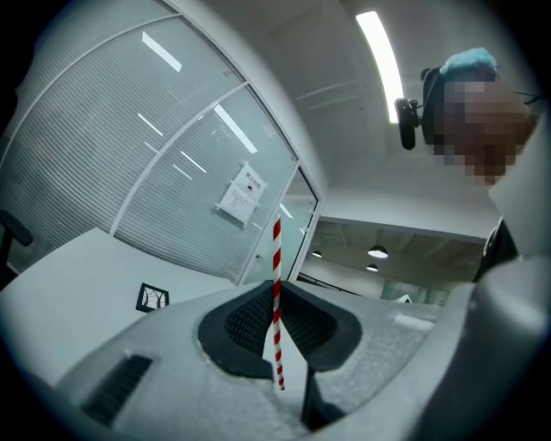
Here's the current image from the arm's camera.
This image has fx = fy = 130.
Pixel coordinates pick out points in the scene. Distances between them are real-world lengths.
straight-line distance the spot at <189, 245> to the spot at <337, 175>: 2.86 m
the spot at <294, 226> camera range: 1.90 m
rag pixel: rag not visible
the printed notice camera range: 1.09 m
